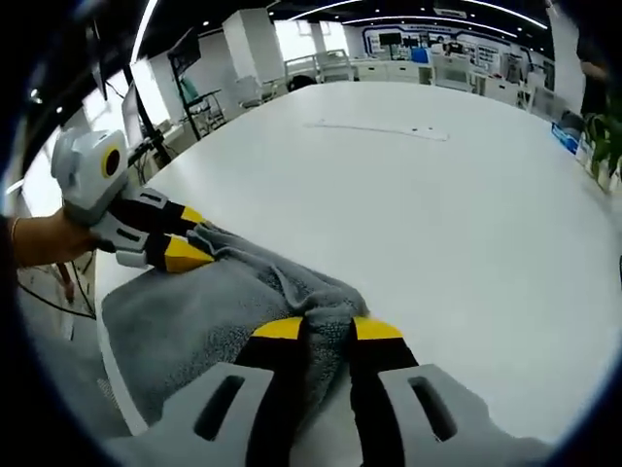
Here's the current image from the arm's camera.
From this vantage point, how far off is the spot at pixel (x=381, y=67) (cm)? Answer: 191.7 cm
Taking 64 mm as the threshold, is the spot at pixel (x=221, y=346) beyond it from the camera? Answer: yes
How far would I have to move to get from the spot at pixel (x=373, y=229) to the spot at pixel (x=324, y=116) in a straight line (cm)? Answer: 36.9 cm
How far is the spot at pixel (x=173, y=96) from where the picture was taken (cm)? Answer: 291.3 cm
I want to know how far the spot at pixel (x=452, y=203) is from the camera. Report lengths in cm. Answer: 18.1 cm
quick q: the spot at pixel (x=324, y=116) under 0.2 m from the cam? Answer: no
